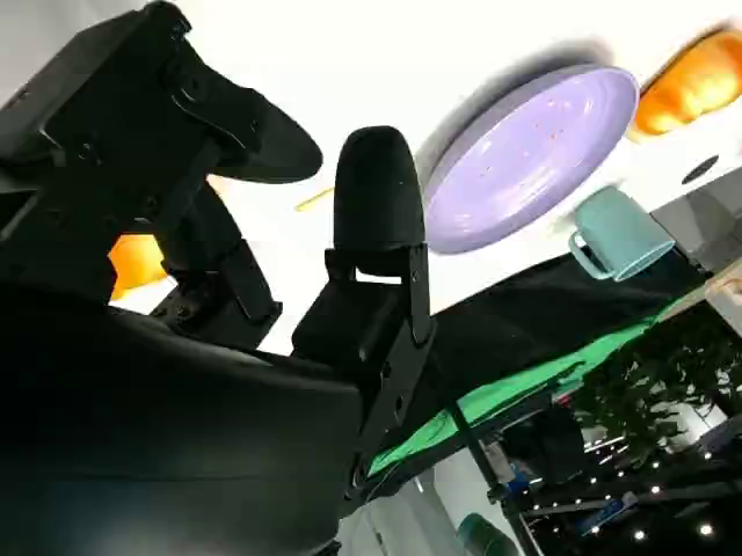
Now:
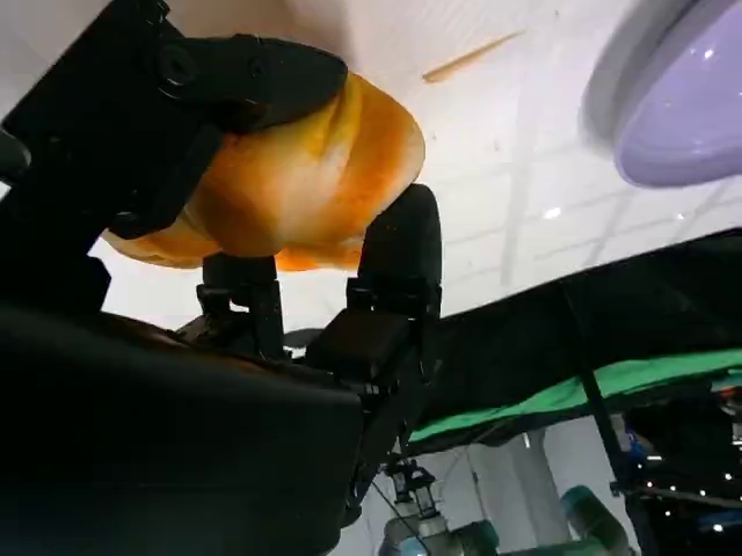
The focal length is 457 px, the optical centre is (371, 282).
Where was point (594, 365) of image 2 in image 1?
[456, 395]
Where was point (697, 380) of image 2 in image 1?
[540, 394]
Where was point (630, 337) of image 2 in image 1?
[479, 367]
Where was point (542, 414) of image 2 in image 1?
[423, 451]
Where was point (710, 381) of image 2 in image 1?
[549, 393]
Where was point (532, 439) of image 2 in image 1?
[424, 483]
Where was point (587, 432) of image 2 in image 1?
[468, 463]
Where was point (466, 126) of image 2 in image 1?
[325, 230]
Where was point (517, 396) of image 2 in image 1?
[400, 437]
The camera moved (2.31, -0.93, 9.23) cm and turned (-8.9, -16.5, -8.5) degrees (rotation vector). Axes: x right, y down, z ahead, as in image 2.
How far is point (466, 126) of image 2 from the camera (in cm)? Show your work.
Match in image 1: (325, 230)
Lens distortion: small
With the camera's turn undone = (325, 230) rotated by (8.9, 16.5, 8.5) degrees = (472, 158)
Parallax in y = 158 - 126 = 32 px
Pixels from centre = 158 - 282 = -124 px
Depth = (focal length * move down - pixels from centre * move ahead) / parallax = (457 * (-0.93) - (-124) * 9.23) / 32 = (-425.01 - (-1144.52)) / 32 = 719.51 / 32 = 22.5 cm
